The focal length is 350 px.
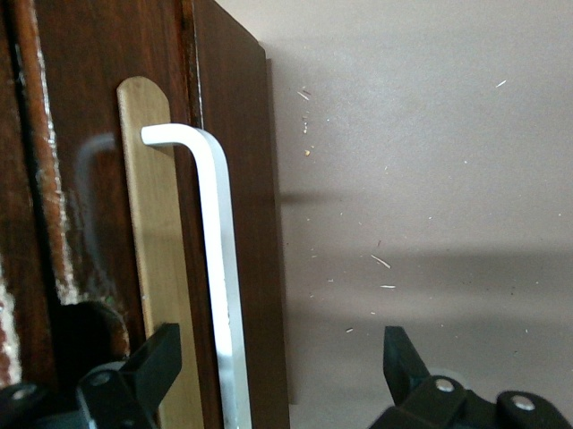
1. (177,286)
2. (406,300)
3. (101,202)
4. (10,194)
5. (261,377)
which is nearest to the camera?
(10,194)

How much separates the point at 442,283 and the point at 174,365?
20.0 cm

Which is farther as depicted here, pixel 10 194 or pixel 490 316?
pixel 490 316

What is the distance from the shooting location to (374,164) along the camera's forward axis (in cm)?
26.4

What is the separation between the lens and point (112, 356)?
0.131m

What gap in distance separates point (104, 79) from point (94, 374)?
0.102m

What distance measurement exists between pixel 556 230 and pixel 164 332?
0.252 metres

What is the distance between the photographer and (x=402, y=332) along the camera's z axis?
0.140m

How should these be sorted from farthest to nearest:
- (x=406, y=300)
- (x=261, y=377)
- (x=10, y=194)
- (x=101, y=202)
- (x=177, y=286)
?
(x=406, y=300) > (x=261, y=377) > (x=177, y=286) > (x=101, y=202) > (x=10, y=194)

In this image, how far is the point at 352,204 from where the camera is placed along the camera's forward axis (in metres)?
0.273

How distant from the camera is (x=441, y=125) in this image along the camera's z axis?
0.246 meters

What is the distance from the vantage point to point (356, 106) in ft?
0.861

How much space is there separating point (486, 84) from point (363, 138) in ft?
0.291

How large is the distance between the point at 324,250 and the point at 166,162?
0.166 m

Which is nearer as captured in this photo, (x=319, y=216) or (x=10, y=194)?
(x=10, y=194)

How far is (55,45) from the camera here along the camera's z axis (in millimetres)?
107

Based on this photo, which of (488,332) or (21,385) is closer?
(21,385)

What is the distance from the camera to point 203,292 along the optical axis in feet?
0.566

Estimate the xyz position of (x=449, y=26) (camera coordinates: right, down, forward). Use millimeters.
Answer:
(111, -132, 237)

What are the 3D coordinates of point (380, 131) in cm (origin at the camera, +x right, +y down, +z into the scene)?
(6.9, -6.5, 25.9)

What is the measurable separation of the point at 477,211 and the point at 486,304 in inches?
2.72

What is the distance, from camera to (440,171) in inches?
9.84

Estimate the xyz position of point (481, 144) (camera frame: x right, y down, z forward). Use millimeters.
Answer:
(134, -52, 240)
